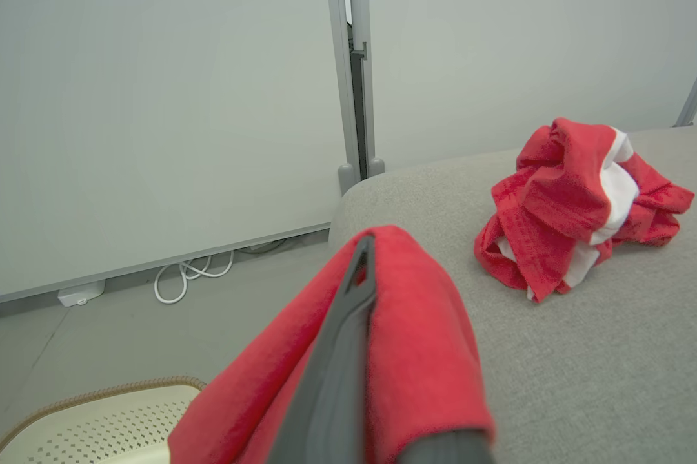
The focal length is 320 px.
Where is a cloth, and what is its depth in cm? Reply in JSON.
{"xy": [584, 200], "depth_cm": 20.7}
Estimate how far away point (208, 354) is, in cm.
64.4
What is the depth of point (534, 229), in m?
0.242
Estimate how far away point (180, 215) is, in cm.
72.0
